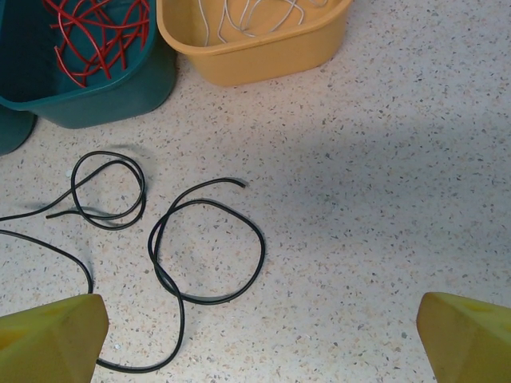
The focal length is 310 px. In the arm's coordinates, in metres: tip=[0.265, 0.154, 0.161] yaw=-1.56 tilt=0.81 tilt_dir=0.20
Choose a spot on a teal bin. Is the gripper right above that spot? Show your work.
Teal bin: at (34, 87)
Where the gripper would land: (302, 305)
Offset right in the image ≈ -0.256 m
Offset up in the image ≈ 0.211 m
Image right, in the arm's axes = (cos(yaw), sin(yaw)) = (cos(-1.56), sin(-1.56)) = (0.011, -1.000)
Image up, in the arm's axes = (-sin(yaw), cos(yaw)) = (1.000, 0.011)
Move = offset right × image right + offset up × image up = -0.256 × (0.011, -1.000) + 0.211 × (1.000, 0.011) = (0.208, 0.258) m
New position = tip + move = (0.265, 0.154) + (0.208, 0.258) = (0.473, 0.412) m
Distance to move = √(0.208² + 0.258²) = 0.331 m
Lined up (within 0.02 m)? 0.331 ≥ 0.02, so no
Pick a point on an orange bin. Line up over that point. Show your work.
Orange bin: at (295, 48)
Where the gripper would land: (302, 305)
Offset right in the image ≈ 0.010 m (measured in the arm's xy plane; from this camera angle, the point appears left of the landing spot)
Offset up in the image ≈ 0.191 m
Image right, in the arm's axes = (cos(yaw), sin(yaw)) = (cos(-1.56), sin(-1.56)) = (0.011, -1.000)
Image up, in the arm's axes = (-sin(yaw), cos(yaw)) = (1.000, 0.011)
Move = offset right × image right + offset up × image up = 0.010 × (0.011, -1.000) + 0.191 × (1.000, 0.011) = (0.191, -0.008) m
New position = tip + move = (0.265, 0.154) + (0.191, -0.008) = (0.456, 0.146) m
Distance to move = √(0.191² + (-0.008)²) = 0.191 m
Lined up before the move (within 0.02 m)? 0.191 ≥ 0.02, so no
